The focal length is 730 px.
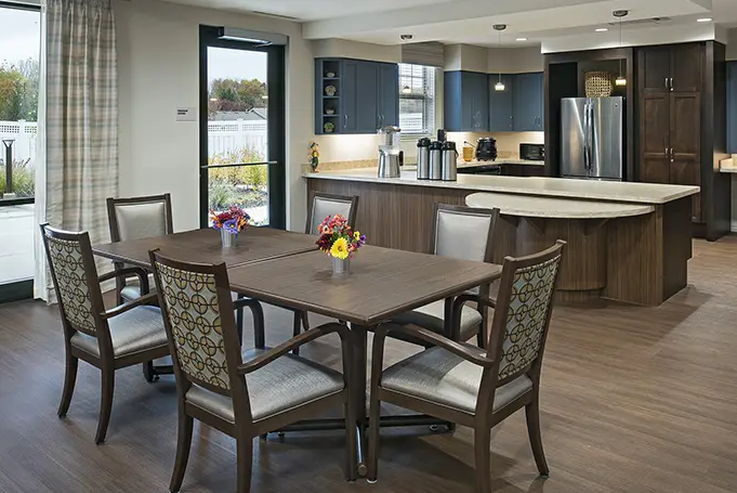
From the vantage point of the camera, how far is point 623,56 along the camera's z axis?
8774 mm

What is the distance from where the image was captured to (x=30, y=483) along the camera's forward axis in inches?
115

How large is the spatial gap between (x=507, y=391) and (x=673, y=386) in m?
1.61

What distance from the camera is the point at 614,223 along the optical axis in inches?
222

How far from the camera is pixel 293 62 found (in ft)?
25.6

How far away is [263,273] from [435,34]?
16.1 ft

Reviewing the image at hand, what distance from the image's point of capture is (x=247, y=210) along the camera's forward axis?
25.3 feet

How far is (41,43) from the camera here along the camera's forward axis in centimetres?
569

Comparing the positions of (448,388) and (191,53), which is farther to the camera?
(191,53)

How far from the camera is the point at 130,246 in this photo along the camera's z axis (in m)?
4.05

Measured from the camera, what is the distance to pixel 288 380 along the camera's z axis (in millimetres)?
2763

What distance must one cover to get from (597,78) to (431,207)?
3.70 meters

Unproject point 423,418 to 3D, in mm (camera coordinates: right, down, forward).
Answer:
(253, 787, 3364)

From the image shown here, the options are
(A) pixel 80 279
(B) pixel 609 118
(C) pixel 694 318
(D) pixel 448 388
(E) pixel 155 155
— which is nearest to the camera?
(D) pixel 448 388

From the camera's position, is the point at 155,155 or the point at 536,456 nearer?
the point at 536,456

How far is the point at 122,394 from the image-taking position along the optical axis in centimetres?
384

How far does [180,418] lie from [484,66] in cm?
869

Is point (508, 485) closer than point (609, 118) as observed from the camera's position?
Yes

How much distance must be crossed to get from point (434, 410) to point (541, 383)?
1.41m

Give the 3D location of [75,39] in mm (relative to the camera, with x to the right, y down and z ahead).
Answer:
(-2313, -1632, 5840)

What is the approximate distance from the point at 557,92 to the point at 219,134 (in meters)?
4.64

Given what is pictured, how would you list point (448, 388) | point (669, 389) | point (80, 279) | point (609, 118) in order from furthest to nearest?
1. point (609, 118)
2. point (669, 389)
3. point (80, 279)
4. point (448, 388)

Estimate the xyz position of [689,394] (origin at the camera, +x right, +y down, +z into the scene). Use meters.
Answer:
(1.66, 0.77, 3.77)
